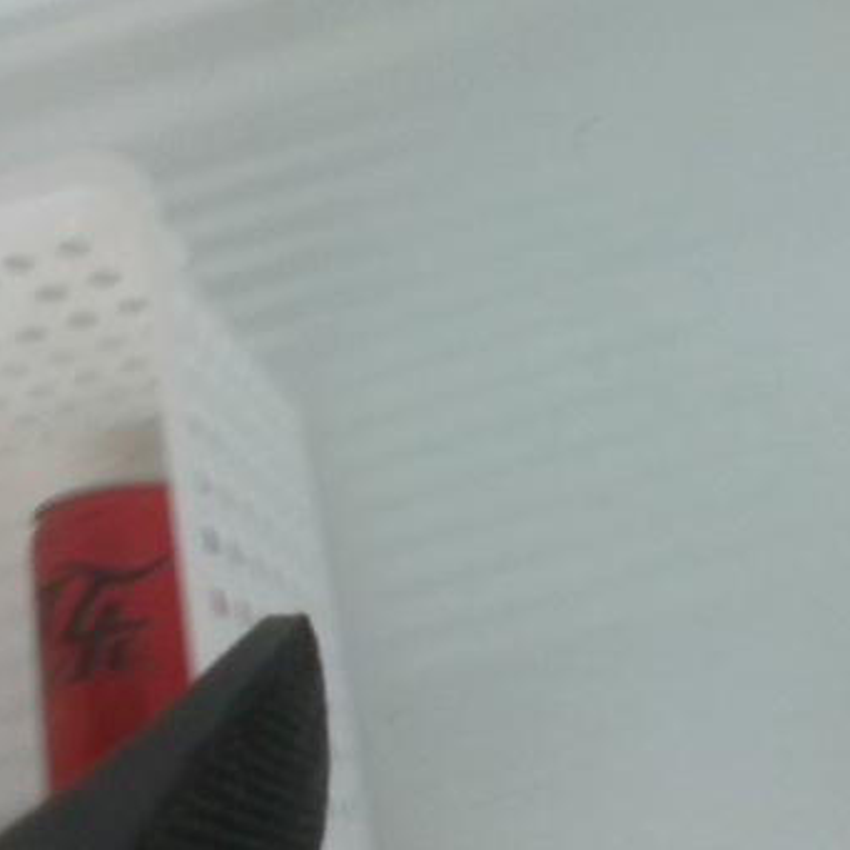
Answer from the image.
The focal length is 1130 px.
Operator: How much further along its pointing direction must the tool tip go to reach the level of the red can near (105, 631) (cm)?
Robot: 17.6 centimeters
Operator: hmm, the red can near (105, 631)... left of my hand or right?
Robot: left
